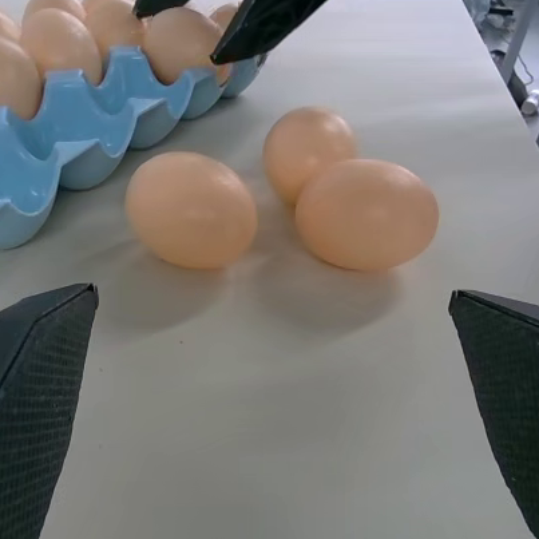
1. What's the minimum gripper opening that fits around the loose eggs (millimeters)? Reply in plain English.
About 47 mm across.
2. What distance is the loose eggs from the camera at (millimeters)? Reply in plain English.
Roughly 178 mm from the viewpoint.
